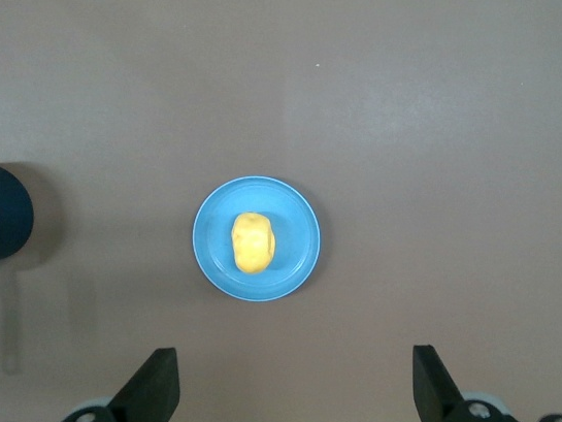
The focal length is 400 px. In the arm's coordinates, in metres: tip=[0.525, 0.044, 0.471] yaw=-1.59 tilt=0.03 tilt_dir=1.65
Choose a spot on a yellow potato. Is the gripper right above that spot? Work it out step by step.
Yellow potato: pixel (254, 241)
Going straight down, the gripper lands at: (320, 210)
Error right in the image ≈ -0.096 m
Error up in the image ≈ -0.039 m
Image right, in the arm's axes = (cos(yaw), sin(yaw)) = (cos(-1.59), sin(-1.59)) = (-0.019, -1.000)
Image up, in the arm's axes = (-sin(yaw), cos(yaw)) = (1.000, -0.019)
Move = error right * image right + error up * image up = -0.096 * (-0.019, -1.000) + (-0.039) * (1.000, -0.019) = (-0.037, 0.097) m
Target = tip + move = (0.525, 0.044) + (-0.037, 0.097) = (0.488, 0.141) m
Length of the move = sqrt((-0.037)^2 + 0.097^2) = 0.104 m
Lined up (within 0.02 m)? 0.104 >= 0.02, so no
